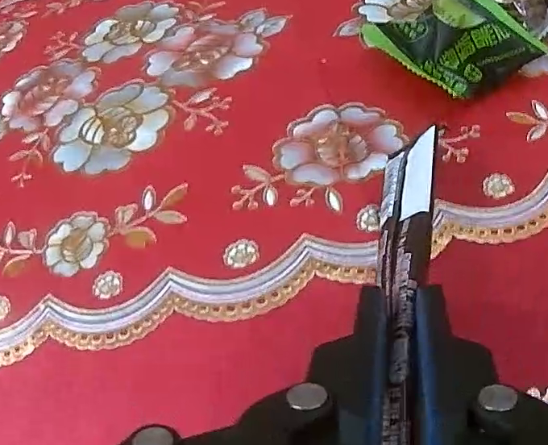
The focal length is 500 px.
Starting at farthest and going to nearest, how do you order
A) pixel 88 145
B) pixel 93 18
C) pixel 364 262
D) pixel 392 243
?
1. pixel 93 18
2. pixel 88 145
3. pixel 364 262
4. pixel 392 243

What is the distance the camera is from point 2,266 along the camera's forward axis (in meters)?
0.18

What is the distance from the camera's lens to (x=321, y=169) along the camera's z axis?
18.6 cm

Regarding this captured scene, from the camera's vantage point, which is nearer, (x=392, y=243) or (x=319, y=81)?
(x=392, y=243)

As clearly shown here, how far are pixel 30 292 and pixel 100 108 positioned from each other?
9.4 centimetres

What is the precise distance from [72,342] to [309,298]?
0.09 meters

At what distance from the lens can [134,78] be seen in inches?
9.17

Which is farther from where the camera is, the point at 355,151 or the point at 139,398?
the point at 355,151

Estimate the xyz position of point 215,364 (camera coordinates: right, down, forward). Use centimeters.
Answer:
(-2.0, 4.5, 15.2)

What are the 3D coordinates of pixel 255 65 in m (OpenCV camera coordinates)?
(-0.010, -0.072, 0.225)

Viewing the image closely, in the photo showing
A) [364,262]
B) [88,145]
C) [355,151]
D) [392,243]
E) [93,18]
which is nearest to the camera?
[392,243]

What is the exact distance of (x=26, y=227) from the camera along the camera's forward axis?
19.3cm

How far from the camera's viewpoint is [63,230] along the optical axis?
18.9cm

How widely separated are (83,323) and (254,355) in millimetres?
64

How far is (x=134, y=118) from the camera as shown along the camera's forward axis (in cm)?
21.7

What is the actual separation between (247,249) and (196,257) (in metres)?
0.02

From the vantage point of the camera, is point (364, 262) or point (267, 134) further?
point (267, 134)

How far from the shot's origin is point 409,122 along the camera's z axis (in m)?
0.19

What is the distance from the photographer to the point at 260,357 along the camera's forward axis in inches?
5.96

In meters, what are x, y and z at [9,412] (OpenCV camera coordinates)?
(-0.099, 0.068, 0.151)

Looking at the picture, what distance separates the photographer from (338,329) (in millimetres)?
152

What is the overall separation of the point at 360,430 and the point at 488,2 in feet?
0.65

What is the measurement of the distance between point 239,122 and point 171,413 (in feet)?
0.39
